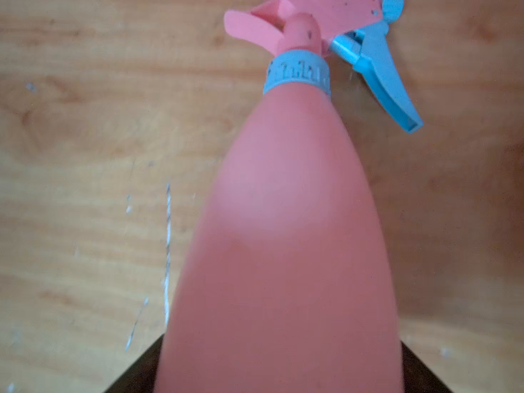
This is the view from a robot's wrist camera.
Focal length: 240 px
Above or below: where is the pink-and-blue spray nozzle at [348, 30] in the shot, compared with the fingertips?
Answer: Above
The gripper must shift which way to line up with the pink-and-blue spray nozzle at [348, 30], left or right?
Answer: Right
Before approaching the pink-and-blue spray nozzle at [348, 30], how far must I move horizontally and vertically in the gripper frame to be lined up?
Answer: Right by 3.3 cm, then up by 10.8 cm
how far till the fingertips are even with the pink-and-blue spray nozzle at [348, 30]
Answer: Approx. 7.9 cm
